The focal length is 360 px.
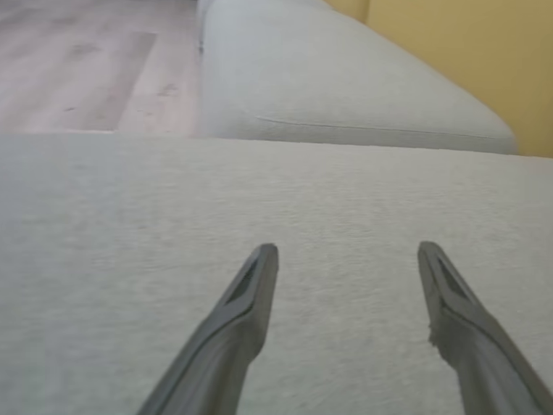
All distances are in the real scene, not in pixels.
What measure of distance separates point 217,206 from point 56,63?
1.637 m

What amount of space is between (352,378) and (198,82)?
5.172 ft

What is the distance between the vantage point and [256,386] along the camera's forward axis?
15.0 cm

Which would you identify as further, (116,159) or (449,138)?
(449,138)

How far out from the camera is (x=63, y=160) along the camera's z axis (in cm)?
29.4

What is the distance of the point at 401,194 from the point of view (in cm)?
28.4

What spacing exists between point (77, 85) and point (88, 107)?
18.5cm

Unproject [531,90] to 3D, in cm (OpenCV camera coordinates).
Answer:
(50.3, -23.8, 62.8)

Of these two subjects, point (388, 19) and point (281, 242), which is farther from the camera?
point (388, 19)

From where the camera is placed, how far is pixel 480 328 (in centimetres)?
6.6

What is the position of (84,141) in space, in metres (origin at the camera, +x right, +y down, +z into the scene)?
(-0.157, -0.055, 0.330)

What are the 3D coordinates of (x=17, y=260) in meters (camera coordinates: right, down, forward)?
(-0.129, 0.027, 0.202)

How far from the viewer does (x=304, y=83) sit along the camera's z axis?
57.8 cm

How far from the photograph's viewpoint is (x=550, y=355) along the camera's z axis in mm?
163

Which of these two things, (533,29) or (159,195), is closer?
(159,195)

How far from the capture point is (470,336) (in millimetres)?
67

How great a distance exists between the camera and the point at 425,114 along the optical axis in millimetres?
570

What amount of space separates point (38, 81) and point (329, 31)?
1052 mm

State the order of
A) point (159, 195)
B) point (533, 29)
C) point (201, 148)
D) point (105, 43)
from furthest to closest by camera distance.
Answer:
point (105, 43) → point (533, 29) → point (201, 148) → point (159, 195)

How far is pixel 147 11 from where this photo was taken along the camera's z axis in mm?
2567

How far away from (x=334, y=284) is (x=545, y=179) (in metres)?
0.326

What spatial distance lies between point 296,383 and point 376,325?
0.169 ft

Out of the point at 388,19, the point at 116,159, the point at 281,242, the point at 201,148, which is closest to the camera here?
the point at 281,242
